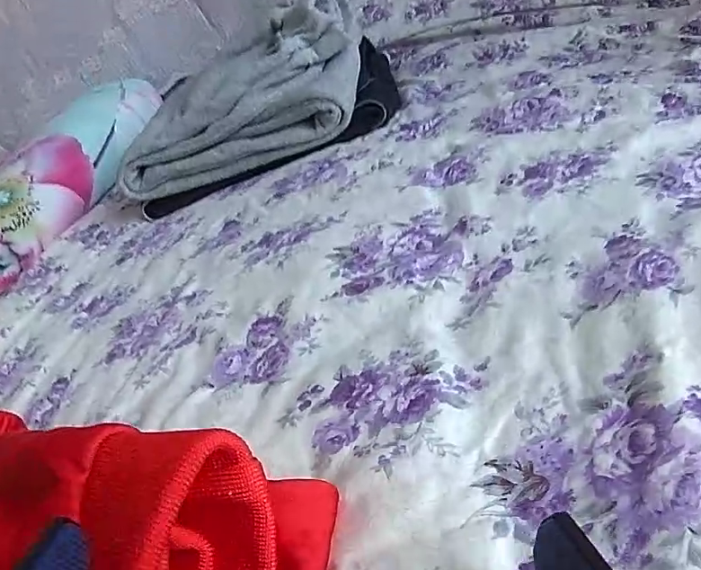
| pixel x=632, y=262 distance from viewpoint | 195 millimetres |
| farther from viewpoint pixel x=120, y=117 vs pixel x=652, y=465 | Pixel x=120, y=117 |
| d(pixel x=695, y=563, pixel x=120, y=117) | 794 millimetres |
